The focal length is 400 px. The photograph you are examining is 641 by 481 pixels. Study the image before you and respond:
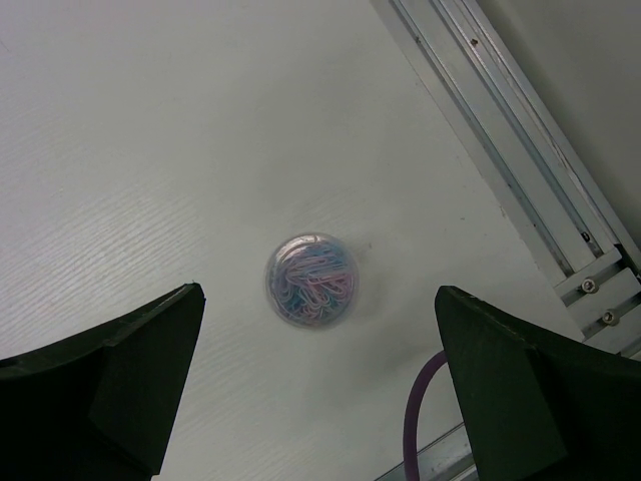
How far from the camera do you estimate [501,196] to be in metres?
0.311

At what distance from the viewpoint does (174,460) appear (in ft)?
0.879

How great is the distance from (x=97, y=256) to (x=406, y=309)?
8.79 inches

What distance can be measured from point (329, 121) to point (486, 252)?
0.151m

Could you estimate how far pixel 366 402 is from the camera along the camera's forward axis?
10.88 inches

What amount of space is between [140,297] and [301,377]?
0.416 feet

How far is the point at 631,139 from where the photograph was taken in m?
0.315

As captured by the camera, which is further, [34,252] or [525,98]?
[525,98]

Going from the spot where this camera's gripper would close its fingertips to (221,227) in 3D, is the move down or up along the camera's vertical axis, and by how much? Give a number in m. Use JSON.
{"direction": "up", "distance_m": 0.029}

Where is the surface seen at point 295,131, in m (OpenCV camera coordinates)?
(-0.016, -0.079, 0.292)

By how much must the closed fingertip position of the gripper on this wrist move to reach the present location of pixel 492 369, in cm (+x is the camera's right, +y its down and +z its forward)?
(4.5, 1.3, -4.9)

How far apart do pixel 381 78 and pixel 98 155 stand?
21.7 cm

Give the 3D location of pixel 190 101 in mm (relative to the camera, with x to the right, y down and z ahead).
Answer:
(-94, -102, 292)

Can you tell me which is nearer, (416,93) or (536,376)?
(536,376)

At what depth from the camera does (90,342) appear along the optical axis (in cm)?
8.9

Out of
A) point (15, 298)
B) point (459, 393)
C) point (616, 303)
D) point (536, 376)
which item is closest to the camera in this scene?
point (536, 376)

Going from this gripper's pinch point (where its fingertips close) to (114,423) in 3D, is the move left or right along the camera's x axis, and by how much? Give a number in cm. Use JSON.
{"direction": "left", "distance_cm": 4.6}

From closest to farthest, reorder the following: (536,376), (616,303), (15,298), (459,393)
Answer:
(536,376) → (459,393) → (15,298) → (616,303)

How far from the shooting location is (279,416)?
0.896 feet

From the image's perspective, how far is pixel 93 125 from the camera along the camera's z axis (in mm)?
287

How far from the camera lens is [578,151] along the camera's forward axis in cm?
34.1

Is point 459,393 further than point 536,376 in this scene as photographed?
Yes

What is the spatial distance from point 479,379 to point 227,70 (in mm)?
273

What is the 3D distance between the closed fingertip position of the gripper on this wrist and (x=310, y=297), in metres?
0.098

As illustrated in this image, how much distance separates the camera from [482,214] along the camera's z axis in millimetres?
291

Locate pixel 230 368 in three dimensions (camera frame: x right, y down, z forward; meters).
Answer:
(-0.060, 0.090, 0.275)

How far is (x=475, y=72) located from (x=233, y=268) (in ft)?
0.819
